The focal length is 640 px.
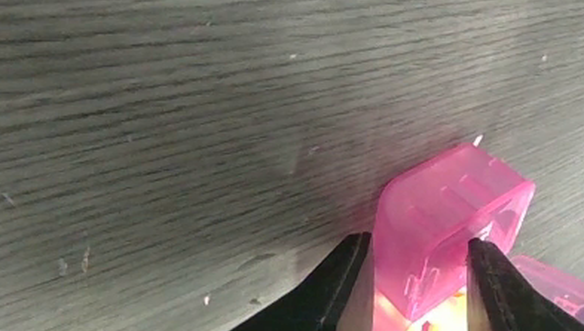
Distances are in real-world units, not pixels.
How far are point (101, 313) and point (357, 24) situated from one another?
65 millimetres

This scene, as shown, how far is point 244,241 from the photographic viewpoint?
0.129 meters

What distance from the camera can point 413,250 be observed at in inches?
5.39

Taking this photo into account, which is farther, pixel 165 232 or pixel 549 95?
pixel 549 95

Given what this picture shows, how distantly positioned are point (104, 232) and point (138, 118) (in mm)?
20

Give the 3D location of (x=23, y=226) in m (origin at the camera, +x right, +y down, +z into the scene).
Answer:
(-0.036, 0.008, 0.096)

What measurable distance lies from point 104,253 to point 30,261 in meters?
0.011

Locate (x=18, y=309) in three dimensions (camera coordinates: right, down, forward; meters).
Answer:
(-0.039, 0.021, 0.104)

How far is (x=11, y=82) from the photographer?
83 millimetres

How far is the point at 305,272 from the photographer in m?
0.150

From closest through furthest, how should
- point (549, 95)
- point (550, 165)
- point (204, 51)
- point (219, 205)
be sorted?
1. point (204, 51)
2. point (219, 205)
3. point (549, 95)
4. point (550, 165)

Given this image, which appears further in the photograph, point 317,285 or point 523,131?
point 523,131

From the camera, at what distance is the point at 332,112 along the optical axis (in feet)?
0.400

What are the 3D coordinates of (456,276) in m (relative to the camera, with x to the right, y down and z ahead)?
(0.039, 0.027, 0.148)

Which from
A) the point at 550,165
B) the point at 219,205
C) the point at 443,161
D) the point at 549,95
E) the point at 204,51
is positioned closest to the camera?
the point at 204,51

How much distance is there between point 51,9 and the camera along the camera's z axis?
3.16 inches

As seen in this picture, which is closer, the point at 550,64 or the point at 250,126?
the point at 250,126

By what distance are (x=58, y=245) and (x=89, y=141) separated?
0.71 inches

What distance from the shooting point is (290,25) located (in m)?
0.103

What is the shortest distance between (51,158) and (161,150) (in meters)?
0.016

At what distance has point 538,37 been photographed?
15.4 cm

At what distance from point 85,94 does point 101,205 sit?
0.064ft

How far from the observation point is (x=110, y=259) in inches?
4.32
